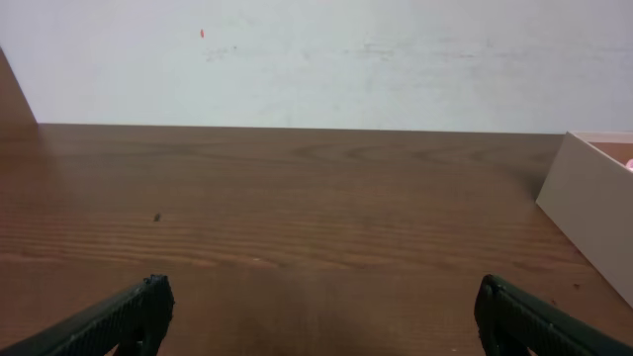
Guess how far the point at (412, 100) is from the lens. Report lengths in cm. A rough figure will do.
Around 58 cm.

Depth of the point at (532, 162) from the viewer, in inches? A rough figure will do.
Maybe 20 in.

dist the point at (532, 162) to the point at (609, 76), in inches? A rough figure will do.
Somewhere around 9 in.

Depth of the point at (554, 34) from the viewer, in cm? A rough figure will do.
Looks like 52 cm.

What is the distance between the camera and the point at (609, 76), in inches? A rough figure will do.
I'd estimate 22 in.

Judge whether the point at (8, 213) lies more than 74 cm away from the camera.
no

